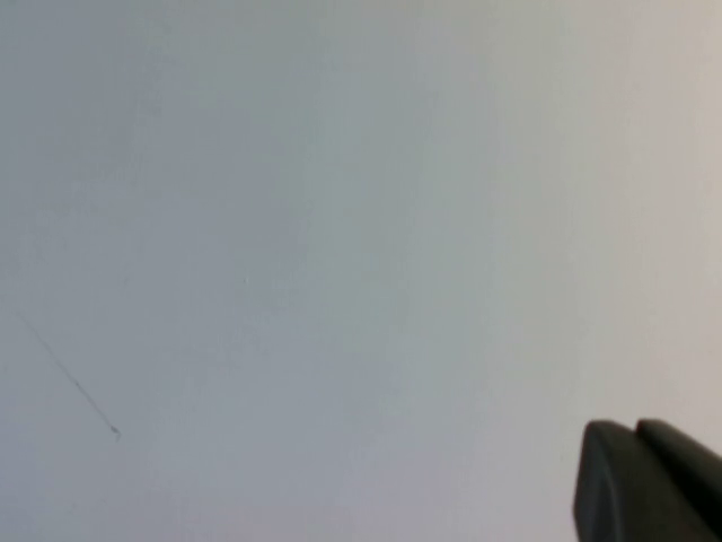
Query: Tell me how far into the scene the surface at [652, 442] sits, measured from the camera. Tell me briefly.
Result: Depth: 10.5 centimeters.
